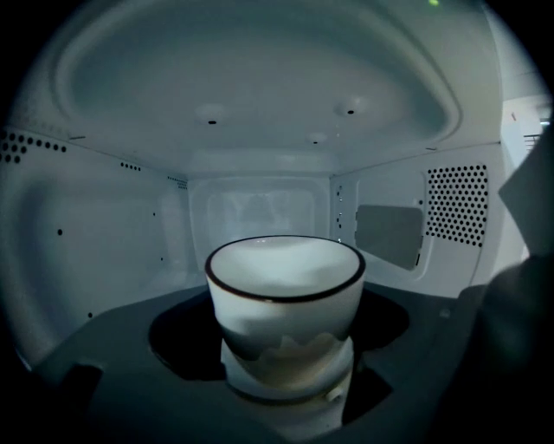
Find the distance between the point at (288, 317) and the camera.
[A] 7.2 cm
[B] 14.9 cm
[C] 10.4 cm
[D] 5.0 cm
D
